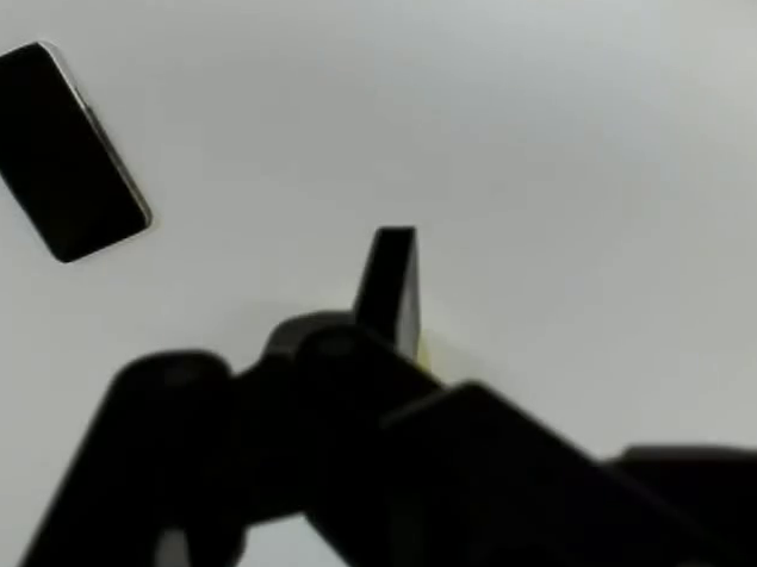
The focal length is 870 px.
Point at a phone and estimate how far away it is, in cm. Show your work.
Pixel: (30, 118)
Opposite edges: (3, 180), (97, 124)
Apparent size = sqrt((97 - 3)**2 + (180 - 124)**2) = 109 px
True size ~ 7.6 cm
Depth = focal length * true size / apparent size = 870 * 7.6 / 109 = 60.7 cm
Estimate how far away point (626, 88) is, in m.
0.649
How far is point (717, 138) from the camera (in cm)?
67.0
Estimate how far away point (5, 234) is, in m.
0.615
